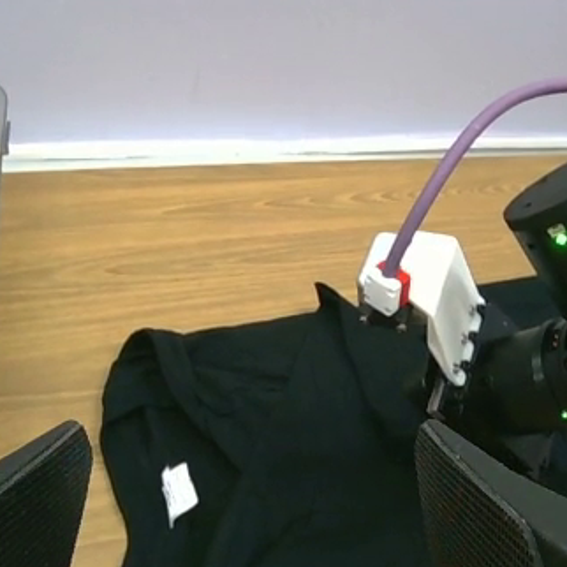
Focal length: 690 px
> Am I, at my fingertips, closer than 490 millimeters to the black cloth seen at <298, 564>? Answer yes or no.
yes
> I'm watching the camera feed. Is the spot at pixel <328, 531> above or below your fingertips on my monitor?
below
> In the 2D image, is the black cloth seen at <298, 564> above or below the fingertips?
below
